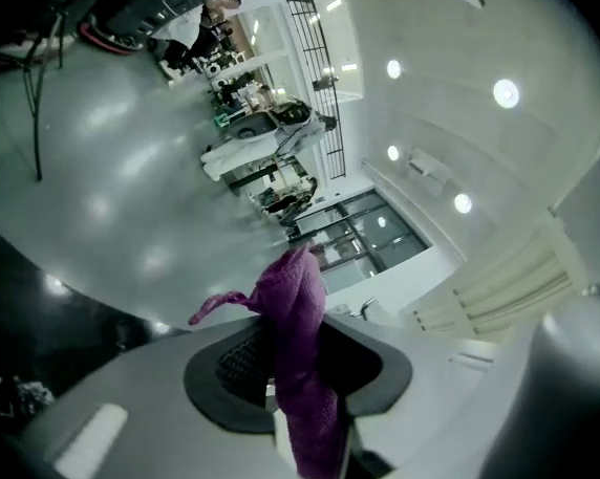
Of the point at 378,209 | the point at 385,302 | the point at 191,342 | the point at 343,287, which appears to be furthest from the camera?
the point at 378,209

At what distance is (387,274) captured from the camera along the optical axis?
4039mm

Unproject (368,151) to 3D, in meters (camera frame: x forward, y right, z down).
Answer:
(5.649, 2.779, -3.527)

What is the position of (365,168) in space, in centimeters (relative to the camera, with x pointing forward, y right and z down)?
(597.8, 270.8, -292.3)

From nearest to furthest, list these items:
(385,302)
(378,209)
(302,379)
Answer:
(302,379)
(385,302)
(378,209)

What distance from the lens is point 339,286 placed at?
4511mm

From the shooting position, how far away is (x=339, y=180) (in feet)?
20.703

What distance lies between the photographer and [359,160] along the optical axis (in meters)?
5.930

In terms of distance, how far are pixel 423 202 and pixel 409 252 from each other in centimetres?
161.1

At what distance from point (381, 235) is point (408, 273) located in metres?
1.581

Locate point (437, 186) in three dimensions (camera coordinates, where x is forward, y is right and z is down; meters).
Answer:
(3.588, 3.904, -1.495)

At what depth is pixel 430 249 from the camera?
3926mm

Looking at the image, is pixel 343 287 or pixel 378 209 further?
pixel 378 209

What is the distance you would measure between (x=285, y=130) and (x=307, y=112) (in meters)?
0.285

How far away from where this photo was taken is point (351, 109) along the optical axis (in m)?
4.268

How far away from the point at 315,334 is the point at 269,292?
0.130 feet

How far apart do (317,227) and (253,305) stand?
579.4 cm

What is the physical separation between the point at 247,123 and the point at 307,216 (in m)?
5.069

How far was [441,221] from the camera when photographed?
3.817 meters

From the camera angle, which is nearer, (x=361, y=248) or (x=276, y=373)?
(x=276, y=373)

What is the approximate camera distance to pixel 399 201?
499.3 cm

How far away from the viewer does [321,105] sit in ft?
13.385

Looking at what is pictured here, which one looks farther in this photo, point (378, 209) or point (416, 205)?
point (378, 209)
